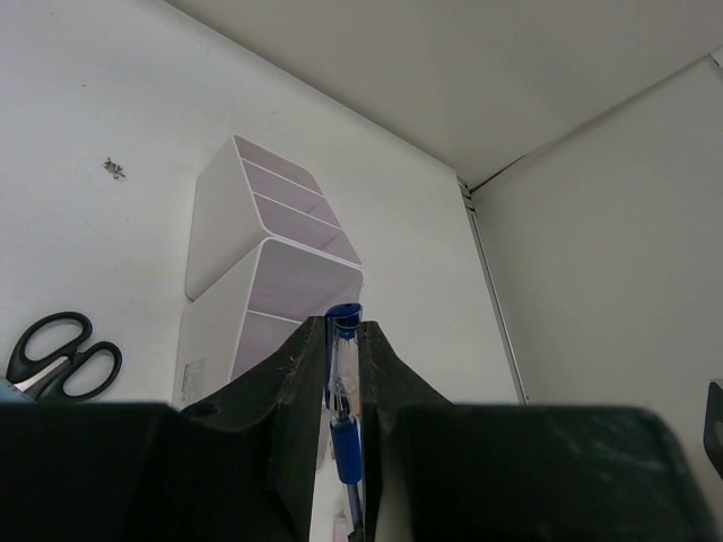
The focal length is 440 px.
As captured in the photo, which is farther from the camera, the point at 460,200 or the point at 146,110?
the point at 460,200

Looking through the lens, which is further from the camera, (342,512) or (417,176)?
(417,176)

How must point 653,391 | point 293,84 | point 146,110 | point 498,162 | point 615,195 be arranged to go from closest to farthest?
point 146,110 < point 293,84 < point 653,391 < point 615,195 < point 498,162

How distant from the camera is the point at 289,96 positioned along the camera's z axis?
1.996 feet

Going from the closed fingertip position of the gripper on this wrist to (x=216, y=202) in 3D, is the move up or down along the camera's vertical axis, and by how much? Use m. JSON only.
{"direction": "up", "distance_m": 0.081}

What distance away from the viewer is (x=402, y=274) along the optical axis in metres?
0.627

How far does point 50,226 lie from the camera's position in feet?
1.093

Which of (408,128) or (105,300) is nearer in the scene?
(105,300)

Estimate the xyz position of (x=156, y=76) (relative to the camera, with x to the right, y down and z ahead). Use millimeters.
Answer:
(-212, -213, 461)

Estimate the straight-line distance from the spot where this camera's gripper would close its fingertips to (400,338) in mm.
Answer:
426

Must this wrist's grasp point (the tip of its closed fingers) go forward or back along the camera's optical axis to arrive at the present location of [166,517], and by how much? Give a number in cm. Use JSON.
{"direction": "back", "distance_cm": 11.2}

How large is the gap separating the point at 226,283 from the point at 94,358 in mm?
110

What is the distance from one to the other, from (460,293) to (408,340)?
182 millimetres

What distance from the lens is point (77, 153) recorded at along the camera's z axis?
14.56 inches

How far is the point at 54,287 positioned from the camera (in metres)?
0.318

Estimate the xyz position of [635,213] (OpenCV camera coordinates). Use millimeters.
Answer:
(469, -107, 738)

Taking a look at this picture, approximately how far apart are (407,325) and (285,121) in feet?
1.031

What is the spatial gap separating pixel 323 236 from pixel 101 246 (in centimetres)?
18.1

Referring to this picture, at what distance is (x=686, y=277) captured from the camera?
67.4cm

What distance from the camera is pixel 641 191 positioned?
2.418ft

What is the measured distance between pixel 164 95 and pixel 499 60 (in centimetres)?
48.3

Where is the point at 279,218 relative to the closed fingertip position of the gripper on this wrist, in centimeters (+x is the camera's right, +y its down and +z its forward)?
(-5.8, -6.5, 21.1)

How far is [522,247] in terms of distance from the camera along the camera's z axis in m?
0.875

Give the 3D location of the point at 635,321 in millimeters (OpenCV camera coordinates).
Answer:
(454, 71, 714)

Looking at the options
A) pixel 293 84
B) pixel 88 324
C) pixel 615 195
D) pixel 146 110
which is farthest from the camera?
pixel 615 195

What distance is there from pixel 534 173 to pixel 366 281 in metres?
0.515

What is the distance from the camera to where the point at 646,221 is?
28.48 inches
